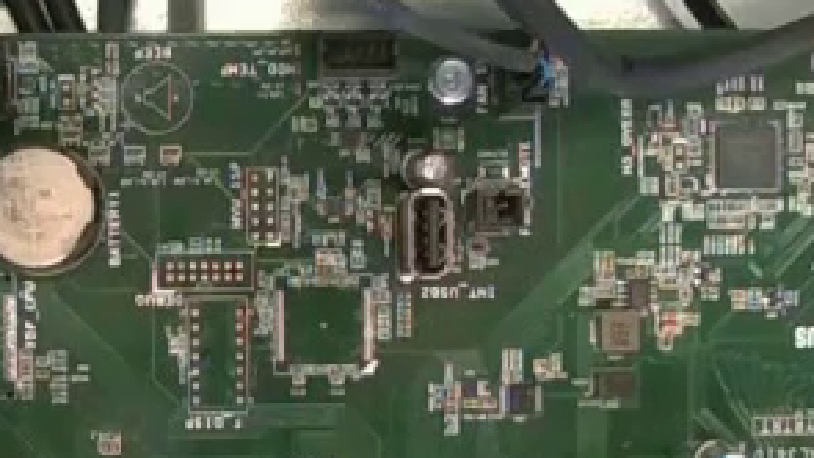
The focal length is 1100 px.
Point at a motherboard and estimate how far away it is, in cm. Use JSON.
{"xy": [699, 445], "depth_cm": 19.2}
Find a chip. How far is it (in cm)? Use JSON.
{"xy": [749, 147], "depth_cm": 19.0}
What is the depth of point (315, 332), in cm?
19.0
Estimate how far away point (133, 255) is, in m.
0.189
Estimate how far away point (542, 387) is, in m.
0.191
